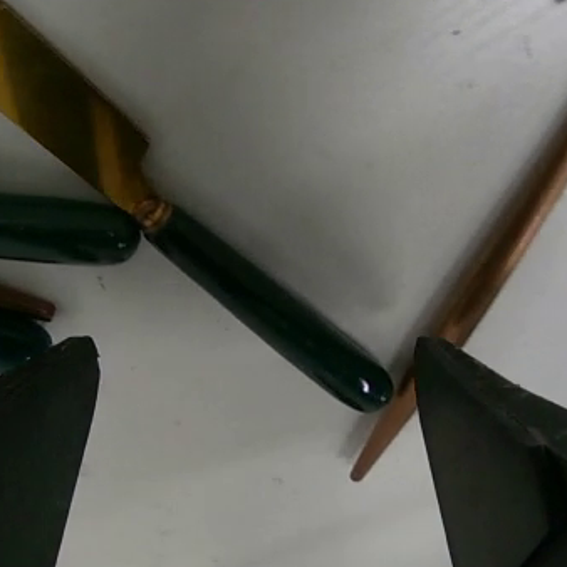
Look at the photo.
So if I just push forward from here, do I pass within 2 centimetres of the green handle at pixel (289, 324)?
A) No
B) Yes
B) Yes
